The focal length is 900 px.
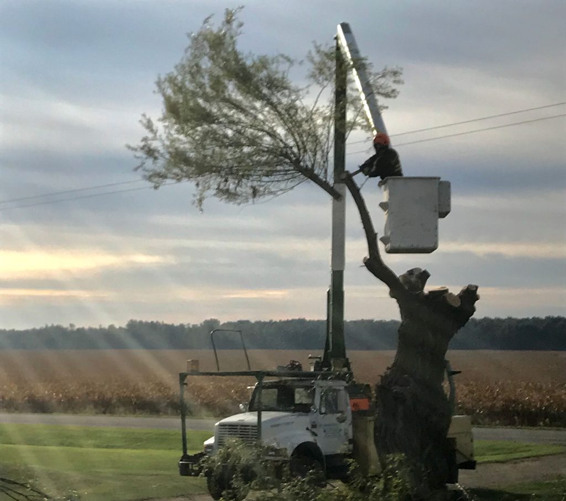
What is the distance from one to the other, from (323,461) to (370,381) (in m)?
30.9

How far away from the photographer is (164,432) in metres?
29.5

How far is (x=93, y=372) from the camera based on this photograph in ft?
235

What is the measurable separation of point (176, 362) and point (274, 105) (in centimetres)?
6562

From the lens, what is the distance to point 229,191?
14.9 metres

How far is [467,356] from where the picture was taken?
71.4 m

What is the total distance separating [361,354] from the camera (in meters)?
79.0

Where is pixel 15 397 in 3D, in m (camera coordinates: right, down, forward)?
(-14.53, 8.01, 48.66)

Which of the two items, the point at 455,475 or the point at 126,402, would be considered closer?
the point at 455,475

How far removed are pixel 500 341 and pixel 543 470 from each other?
5935 cm

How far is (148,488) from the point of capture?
16344 mm

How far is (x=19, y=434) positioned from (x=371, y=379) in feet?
72.3

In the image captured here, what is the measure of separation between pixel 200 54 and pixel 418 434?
713 centimetres

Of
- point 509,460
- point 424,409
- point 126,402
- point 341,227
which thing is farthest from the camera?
point 126,402

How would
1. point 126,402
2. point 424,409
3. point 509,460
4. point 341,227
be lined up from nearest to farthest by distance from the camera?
point 424,409
point 341,227
point 509,460
point 126,402

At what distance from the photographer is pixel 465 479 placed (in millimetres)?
16531

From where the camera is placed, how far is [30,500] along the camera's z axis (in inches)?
352

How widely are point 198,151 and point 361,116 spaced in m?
2.73

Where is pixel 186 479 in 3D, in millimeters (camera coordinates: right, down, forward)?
(-1862, 4428, 17312)

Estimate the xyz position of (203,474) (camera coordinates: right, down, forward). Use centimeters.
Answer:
(-114, 319, 1278)

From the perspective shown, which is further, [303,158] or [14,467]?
[14,467]

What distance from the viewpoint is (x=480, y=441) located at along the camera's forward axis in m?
25.0

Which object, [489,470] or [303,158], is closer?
[303,158]
